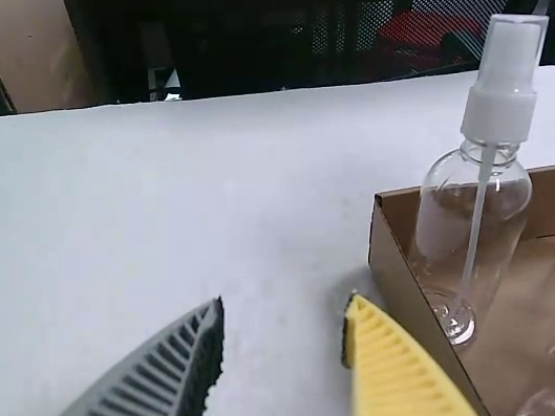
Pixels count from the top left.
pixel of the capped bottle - (474, 213)
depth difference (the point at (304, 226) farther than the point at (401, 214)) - 57 millimetres
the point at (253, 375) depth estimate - 235 millimetres
